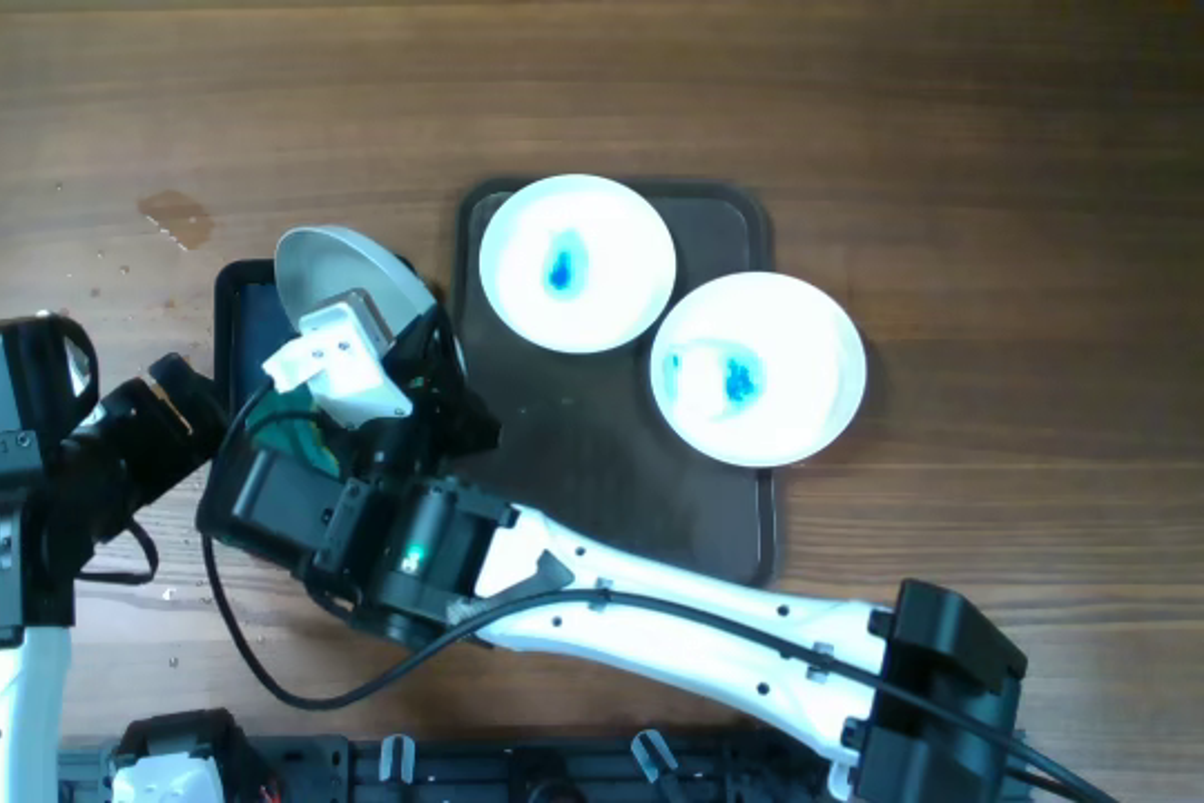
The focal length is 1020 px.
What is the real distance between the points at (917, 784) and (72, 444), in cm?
44.3
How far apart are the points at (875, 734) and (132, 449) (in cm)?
42.2
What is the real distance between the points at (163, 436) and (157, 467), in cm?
2.0
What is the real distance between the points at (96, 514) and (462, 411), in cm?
20.7
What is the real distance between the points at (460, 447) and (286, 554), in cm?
13.7
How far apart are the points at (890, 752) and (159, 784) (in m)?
0.455
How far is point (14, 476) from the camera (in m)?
0.486
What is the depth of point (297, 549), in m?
0.538
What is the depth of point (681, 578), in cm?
45.6
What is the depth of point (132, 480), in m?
0.582
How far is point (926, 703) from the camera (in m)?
0.459
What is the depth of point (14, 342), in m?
0.489
